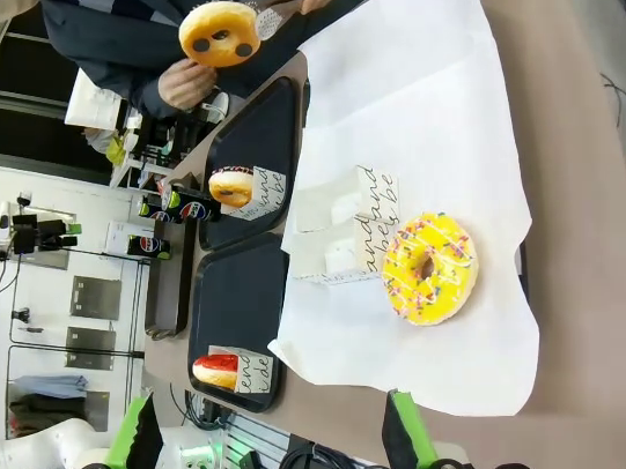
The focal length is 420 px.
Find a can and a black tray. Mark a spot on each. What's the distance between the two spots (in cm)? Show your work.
Can: pixel (151, 247), depth ≈ 91.7 cm
Black tray: pixel (241, 278), depth ≈ 65.6 cm
Difference across the image ≈ 22.0 cm
Depth difference = 91.7 - 65.6 = 26.1 cm
Distance = √(difference across the image² + depth difference²) = √(22.0² + 26.1²) = 34.1 cm
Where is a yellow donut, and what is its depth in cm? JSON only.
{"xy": [432, 265], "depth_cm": 32.7}
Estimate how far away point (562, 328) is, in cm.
24.9
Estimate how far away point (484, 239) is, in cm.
29.5
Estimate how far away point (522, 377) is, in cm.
25.5
